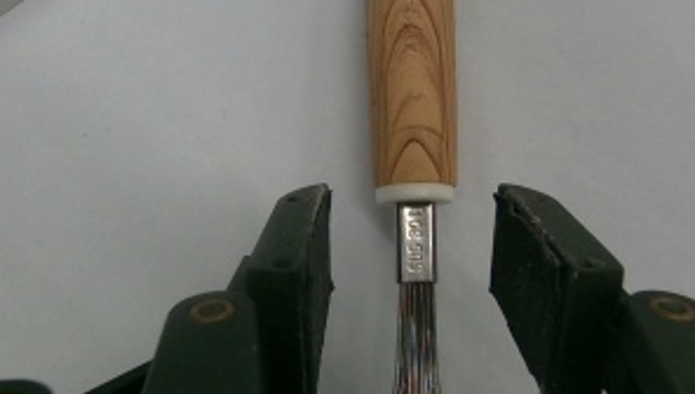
Query: At what distance from the camera does the spot at column 17, row 99 appear?
Result: The camera is separated from the spot at column 17, row 99 by 5.5 in.
Query: how far apart the wooden handle at column 412, row 59 and the spot at column 376, row 97
Result: The segment joining the wooden handle at column 412, row 59 and the spot at column 376, row 97 has a length of 0.5 in.
Query: How far do you reckon the spot at column 41, row 66 is from the spot at column 658, row 350?
Result: The distance from the spot at column 41, row 66 to the spot at column 658, row 350 is 6.0 in.
Query: quick check: the spot at column 8, row 315 or the spot at column 658, row 350 closer to cam?
Result: Checking the spot at column 8, row 315 against the spot at column 658, row 350, the one with less depth is the spot at column 658, row 350.
Query: distance camera the wooden handle at column 412, row 59
Result: The wooden handle at column 412, row 59 lies at roughly 4.8 in from the camera.
Query: Say the depth of the spot at column 41, row 66.
Result: The z-distance from the camera to the spot at column 41, row 66 is 5.5 in.
